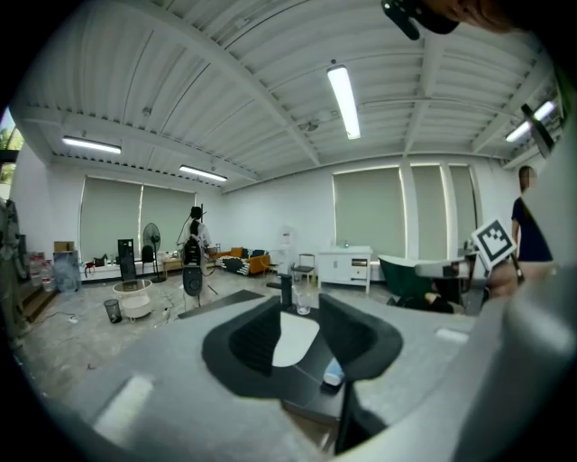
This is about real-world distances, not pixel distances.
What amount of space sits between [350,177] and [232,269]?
3.64m

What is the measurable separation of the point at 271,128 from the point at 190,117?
1.25 metres

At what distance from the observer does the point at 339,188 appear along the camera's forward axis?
2867mm

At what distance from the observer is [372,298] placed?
187.1cm

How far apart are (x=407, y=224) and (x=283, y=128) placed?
281.1 centimetres

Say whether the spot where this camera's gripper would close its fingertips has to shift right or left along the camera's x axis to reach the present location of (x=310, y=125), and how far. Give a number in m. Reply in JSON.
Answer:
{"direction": "right", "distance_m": 0.187}

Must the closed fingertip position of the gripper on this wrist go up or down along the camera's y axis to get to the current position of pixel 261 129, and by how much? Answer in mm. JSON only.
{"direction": "up", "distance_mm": 1647}

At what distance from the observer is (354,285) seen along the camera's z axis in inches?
94.99

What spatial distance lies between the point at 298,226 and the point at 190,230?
2.23 m

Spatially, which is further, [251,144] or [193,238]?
[251,144]

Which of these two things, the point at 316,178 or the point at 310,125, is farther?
the point at 316,178

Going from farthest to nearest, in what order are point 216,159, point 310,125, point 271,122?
1. point 216,159
2. point 271,122
3. point 310,125

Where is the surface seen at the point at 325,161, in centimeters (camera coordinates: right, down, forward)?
(66.0, -141.9, 270.0)

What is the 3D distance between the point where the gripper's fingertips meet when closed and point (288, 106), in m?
2.14

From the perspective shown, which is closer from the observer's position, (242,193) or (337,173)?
(337,173)

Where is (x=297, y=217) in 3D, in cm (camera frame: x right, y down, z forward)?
(5.3, -27.6, 324.8)

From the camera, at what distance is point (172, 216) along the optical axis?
10.279 ft

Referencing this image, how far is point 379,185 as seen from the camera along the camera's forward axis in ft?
8.25

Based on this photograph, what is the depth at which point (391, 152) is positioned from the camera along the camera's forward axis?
83.43 inches

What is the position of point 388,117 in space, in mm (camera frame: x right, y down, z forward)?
(1404, -1672, 1467)

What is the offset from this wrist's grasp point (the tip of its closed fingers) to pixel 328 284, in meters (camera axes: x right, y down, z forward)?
(0.669, 1.078, 2.472)

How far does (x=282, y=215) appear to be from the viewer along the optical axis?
3416 mm

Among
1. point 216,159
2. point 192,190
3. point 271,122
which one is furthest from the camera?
point 192,190

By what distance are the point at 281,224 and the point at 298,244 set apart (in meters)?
0.67

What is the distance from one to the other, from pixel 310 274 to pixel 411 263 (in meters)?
1.99

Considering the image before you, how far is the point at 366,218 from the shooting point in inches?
103.47

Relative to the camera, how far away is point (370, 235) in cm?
259.7
